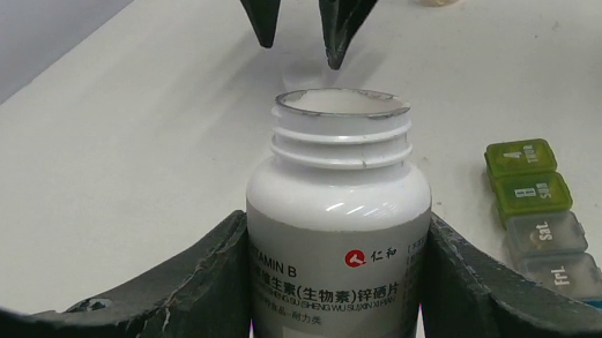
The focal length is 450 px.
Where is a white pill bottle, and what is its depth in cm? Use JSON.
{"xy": [340, 201], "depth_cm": 10.5}
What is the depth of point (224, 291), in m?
0.104
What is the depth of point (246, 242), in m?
0.124
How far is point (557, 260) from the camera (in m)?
0.244
